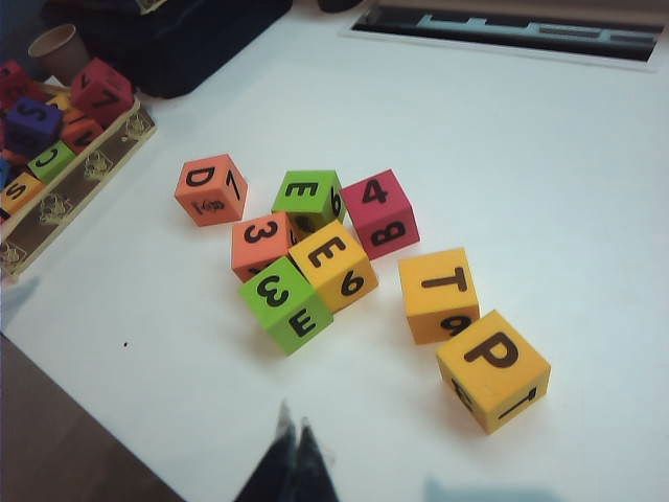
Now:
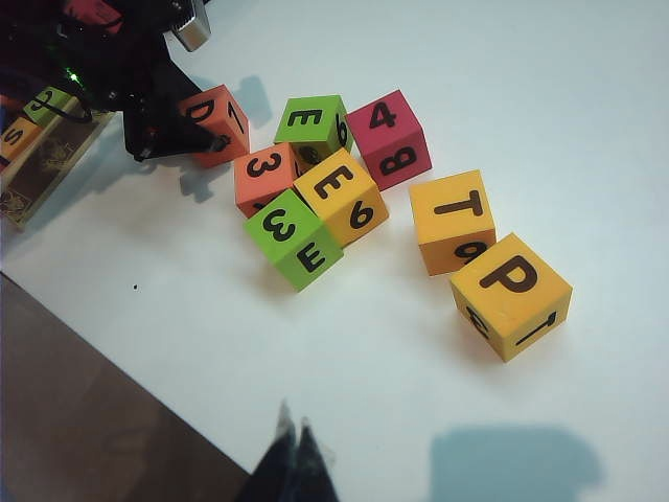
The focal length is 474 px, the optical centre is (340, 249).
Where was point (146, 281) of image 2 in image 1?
[136, 340]
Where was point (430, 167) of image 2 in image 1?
[418, 240]
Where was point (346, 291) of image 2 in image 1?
[335, 357]
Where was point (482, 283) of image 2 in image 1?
[466, 358]
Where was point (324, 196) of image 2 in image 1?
[317, 264]
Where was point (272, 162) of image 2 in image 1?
[268, 230]
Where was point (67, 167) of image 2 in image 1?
[65, 222]
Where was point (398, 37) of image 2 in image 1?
[390, 117]
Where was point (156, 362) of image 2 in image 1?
[141, 423]
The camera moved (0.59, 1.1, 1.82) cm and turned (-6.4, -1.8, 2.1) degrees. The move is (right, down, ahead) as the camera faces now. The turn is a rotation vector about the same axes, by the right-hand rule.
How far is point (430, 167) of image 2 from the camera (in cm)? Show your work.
Same point in image 1: (418, 240)
Lens distortion: small
Without the rotation = (418, 240) rotated by (6.4, 1.8, -2.1) degrees = (433, 183)
Shift in y = 183 - 167 = 16 px
Pixels from centre = 183 - 249 = -66 px
Depth = (focal length * move down - pixels from centre * move ahead) / shift = (474 * 1.1 - (-66) * 1.82) / 16 = (521.4 - (-120.12)) / 16 = 641.52 / 16 = 40.1 cm
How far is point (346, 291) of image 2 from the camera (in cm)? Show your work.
Same point in image 1: (335, 357)
Lens distortion: small
Without the rotation = (335, 357) rotated by (6.4, 1.8, -2.1) degrees = (353, 302)
Shift in y = 302 - 291 = 11 px
Pixels from centre = 302 - 249 = 53 px
Depth = (focal length * move down - pixels from centre * move ahead) / shift = (474 * 1.1 - 53 * 1.82) / 11 = (521.4 - 96.46) / 11 = 424.94 / 11 = 38.6 cm
